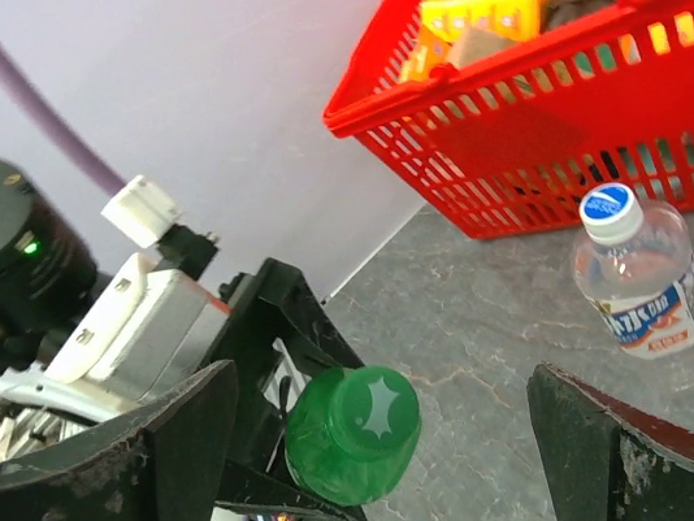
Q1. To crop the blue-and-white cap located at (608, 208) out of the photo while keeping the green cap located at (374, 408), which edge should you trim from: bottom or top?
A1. Top

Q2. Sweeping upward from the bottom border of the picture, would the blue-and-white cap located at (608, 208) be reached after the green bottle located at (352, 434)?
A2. Yes

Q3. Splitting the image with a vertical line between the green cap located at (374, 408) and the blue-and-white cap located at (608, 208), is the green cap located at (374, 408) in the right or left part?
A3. Left

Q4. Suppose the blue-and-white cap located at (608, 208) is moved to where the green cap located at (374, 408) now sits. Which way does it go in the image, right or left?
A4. Left

